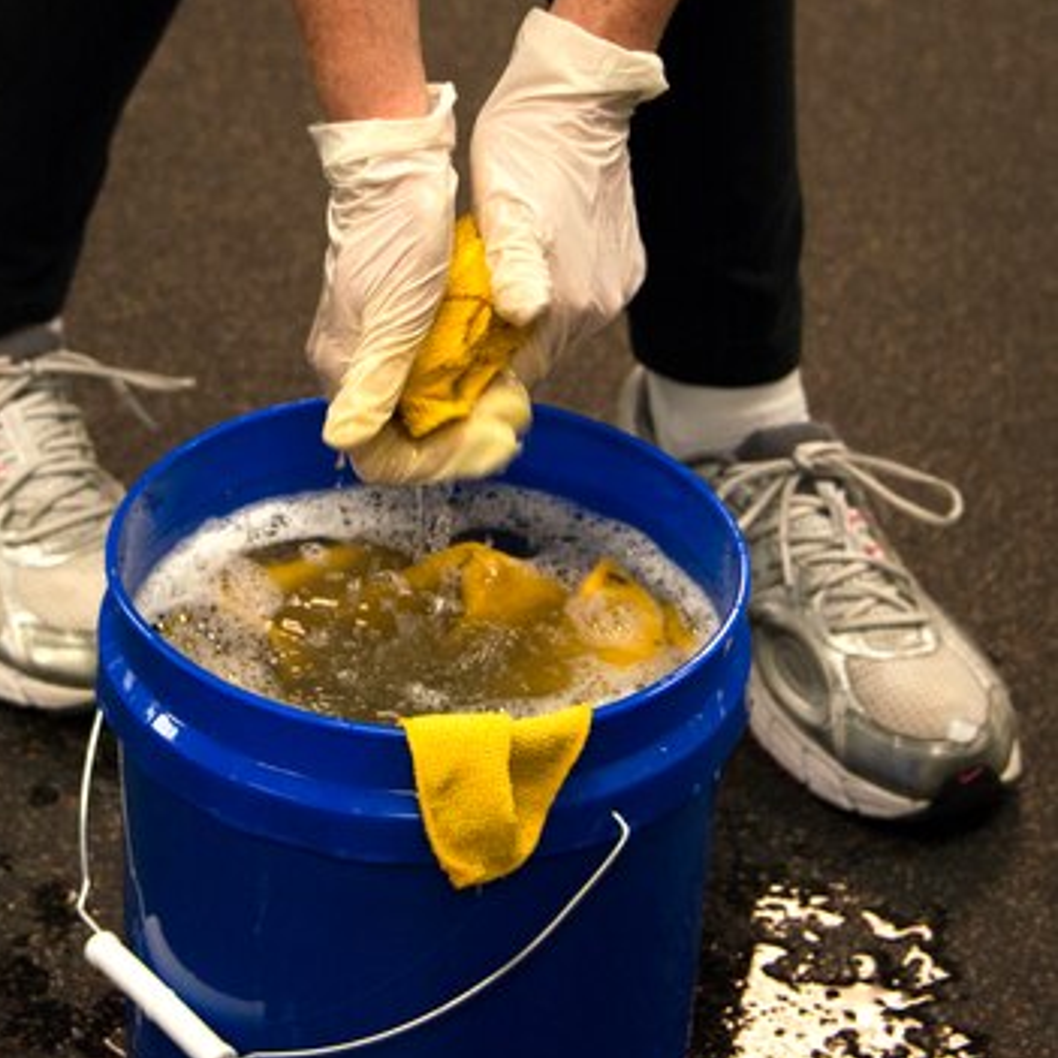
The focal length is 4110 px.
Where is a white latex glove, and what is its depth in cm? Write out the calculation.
Pixel: (381, 260)
Endpoints: (354, 462), (429, 88)
Span in the image = √((429 - 354)² + (462 - 88)²) = 381 px
True span ≈ 16.2 cm
Depth = focal length × true span / span in the image = 4110 × 16.2 / 381 = 174.8 cm
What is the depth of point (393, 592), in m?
1.843
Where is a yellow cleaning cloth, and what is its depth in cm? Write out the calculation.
Pixel: (459, 342)
Endpoints: (423, 435), (474, 221)
Span in the image = √((474 - 423)² + (435 - 221)²) = 220 px
True span ≈ 9.4 cm
Depth = focal length × true span / span in the image = 4110 × 9.4 / 220 = 175.6 cm
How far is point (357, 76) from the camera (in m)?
1.755
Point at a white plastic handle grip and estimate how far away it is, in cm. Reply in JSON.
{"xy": [161, 1008], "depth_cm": 170.4}
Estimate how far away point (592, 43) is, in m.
1.796
